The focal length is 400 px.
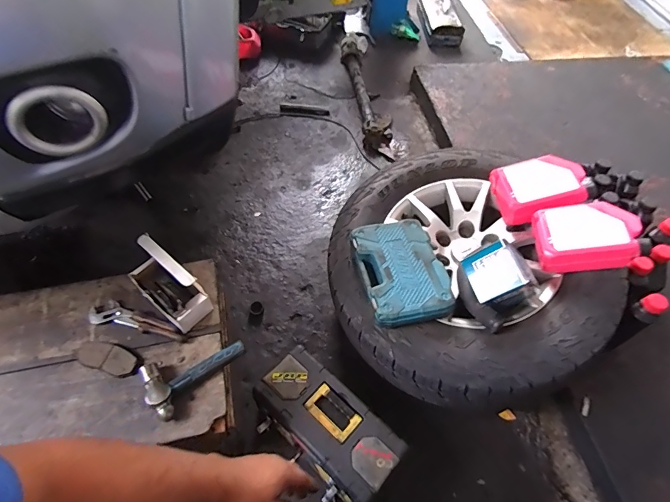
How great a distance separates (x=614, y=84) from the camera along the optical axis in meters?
1.803

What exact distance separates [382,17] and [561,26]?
1.046 meters

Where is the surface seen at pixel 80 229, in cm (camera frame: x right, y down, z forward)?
(-85.2, -7.0, 134.2)

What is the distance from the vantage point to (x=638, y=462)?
3.131 ft

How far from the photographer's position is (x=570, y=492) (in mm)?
986

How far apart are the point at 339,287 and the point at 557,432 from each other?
0.710m

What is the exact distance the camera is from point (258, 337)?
3.885 ft

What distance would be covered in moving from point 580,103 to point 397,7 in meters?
1.053

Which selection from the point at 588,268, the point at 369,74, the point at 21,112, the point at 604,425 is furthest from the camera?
the point at 369,74

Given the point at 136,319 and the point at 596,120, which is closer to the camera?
the point at 136,319

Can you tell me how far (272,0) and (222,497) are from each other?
1827 millimetres

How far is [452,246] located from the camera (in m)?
1.105

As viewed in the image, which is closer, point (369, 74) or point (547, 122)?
point (547, 122)

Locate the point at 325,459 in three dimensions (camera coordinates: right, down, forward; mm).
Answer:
(-20, 453, 868)

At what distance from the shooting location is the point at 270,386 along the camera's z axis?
3.077 ft

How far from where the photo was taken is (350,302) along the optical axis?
1.002 meters

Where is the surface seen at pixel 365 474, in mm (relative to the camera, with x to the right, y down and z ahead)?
(65, 472, 846)

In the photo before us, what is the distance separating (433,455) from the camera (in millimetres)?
1013

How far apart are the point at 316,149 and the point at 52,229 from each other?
99.4 centimetres

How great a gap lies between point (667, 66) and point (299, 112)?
1759mm

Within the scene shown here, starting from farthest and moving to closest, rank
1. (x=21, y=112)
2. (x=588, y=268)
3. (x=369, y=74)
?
(x=369, y=74) > (x=588, y=268) > (x=21, y=112)

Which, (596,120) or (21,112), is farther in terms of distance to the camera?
(596,120)

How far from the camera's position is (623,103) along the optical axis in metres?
1.722
